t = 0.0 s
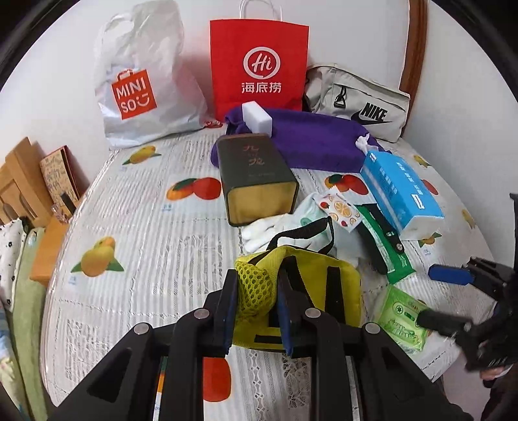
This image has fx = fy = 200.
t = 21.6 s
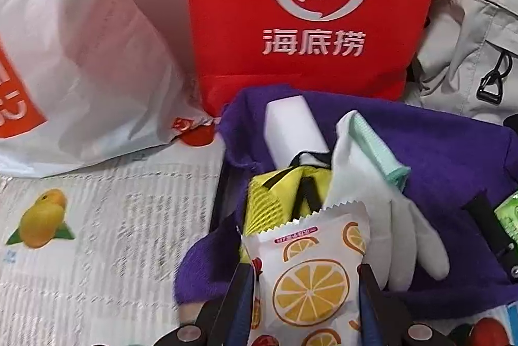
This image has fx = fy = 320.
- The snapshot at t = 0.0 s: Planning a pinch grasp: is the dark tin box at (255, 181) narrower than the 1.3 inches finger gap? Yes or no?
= no
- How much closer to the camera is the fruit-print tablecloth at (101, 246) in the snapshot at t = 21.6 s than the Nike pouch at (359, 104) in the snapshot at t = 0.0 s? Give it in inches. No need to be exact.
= 7
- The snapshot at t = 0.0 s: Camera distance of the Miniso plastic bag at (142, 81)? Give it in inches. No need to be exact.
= 10
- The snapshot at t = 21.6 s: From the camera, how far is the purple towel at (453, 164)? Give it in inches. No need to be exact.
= 13
